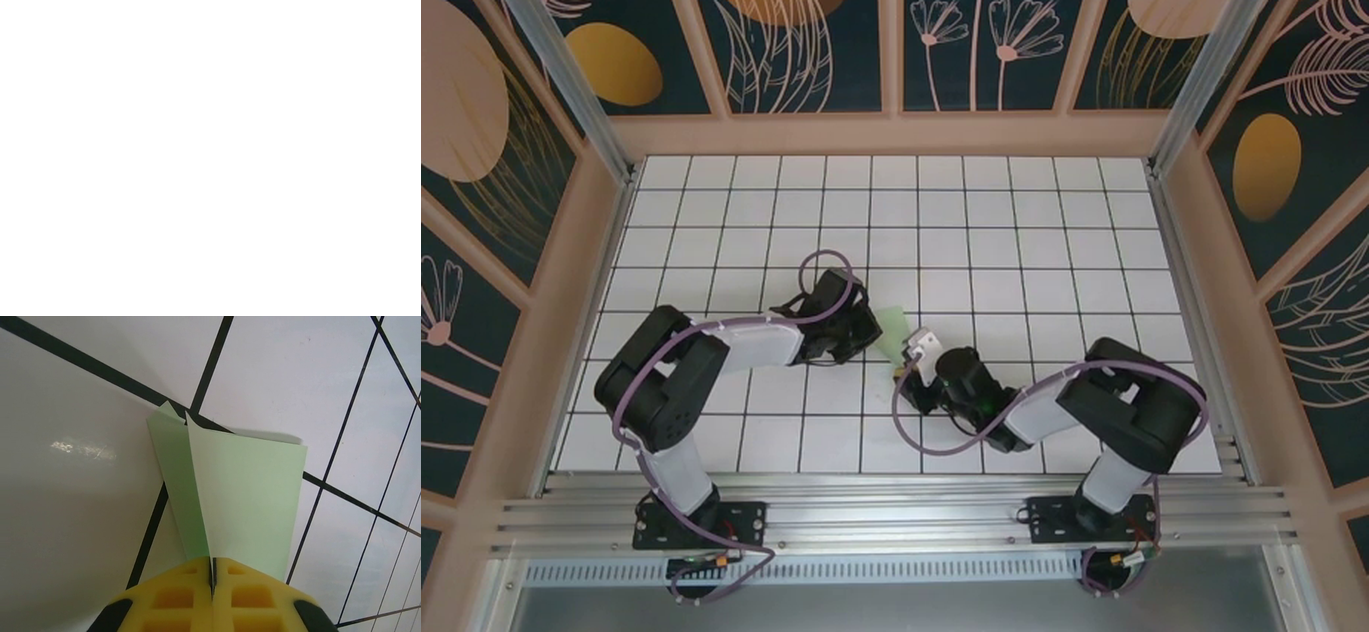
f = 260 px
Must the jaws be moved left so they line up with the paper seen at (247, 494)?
no

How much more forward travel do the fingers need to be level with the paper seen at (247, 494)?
2.8 cm

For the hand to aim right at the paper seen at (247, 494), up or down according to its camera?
up

